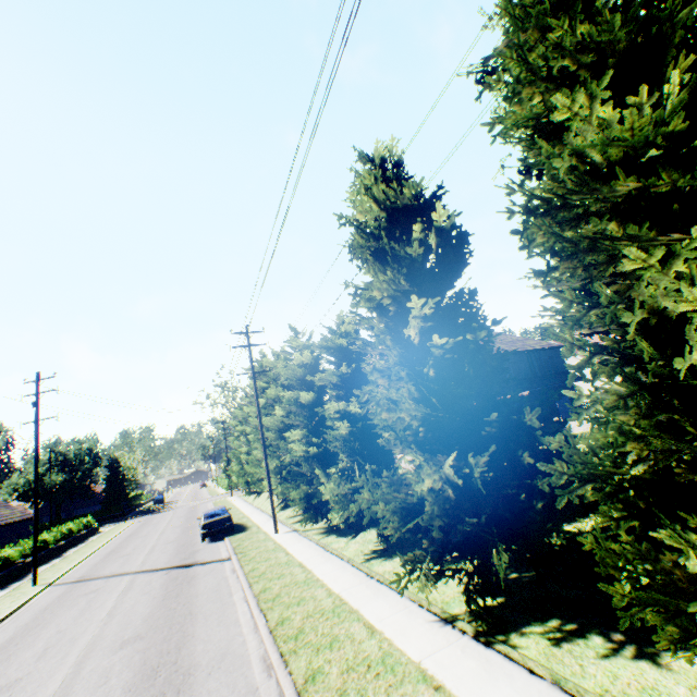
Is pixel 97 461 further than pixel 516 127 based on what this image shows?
Yes

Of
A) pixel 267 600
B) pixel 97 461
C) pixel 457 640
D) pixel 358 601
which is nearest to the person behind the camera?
pixel 457 640

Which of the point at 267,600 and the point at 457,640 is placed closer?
the point at 457,640

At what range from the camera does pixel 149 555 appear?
20547 mm

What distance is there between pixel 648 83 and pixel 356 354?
10495mm

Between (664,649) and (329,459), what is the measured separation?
45.3 feet

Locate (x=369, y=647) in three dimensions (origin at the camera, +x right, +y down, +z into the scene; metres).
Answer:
(0.41, 5.79, 6.75)

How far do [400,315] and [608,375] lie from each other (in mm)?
5713

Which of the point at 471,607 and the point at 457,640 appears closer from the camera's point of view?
the point at 457,640

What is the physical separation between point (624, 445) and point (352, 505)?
9192 millimetres

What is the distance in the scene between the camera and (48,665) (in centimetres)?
920

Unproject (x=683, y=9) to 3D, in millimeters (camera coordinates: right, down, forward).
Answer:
(4381, -4438, 4559)

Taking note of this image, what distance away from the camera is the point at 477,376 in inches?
327

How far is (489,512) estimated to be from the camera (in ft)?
21.8

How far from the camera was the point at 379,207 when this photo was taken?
9328 millimetres

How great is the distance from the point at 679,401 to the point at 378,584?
8693 mm

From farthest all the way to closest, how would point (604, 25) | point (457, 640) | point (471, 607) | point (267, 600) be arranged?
point (267, 600) > point (471, 607) > point (457, 640) > point (604, 25)

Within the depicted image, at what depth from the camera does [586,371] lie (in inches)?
1553

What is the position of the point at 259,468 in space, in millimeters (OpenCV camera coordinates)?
(-6682, 9059, 26234)

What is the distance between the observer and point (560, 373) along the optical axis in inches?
1286

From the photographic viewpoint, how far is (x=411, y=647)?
648 cm

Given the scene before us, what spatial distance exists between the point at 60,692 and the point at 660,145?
47.7 feet

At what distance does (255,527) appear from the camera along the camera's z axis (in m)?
21.6
